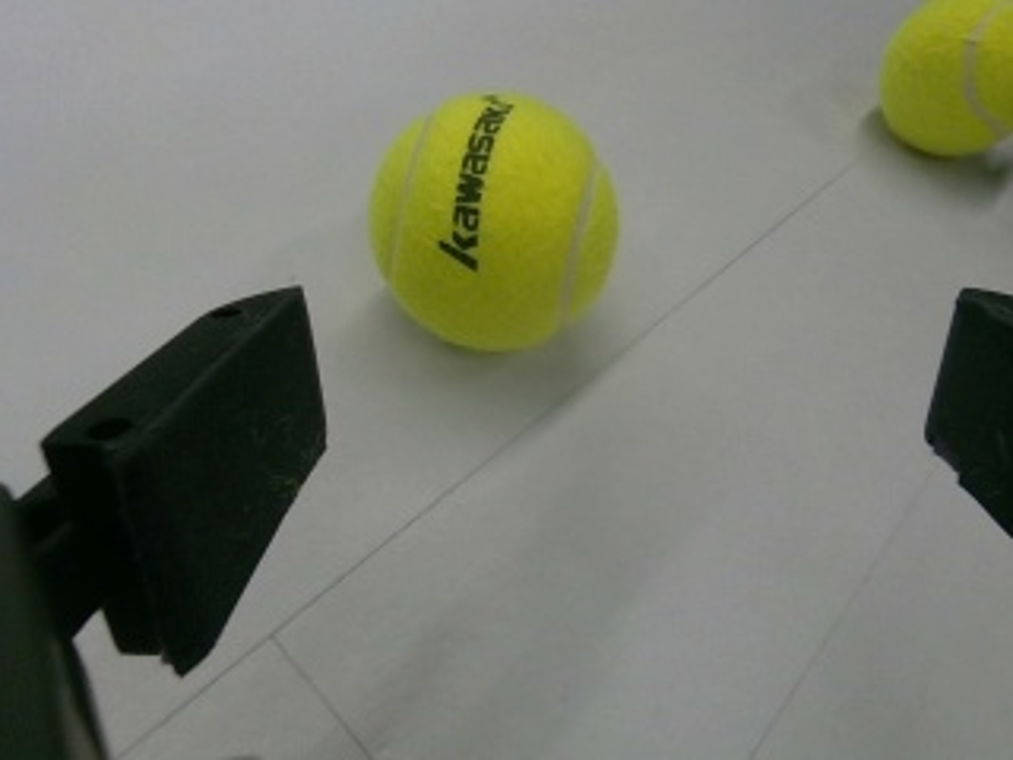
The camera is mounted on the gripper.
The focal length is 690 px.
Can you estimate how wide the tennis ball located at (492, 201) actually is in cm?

6.0 centimeters

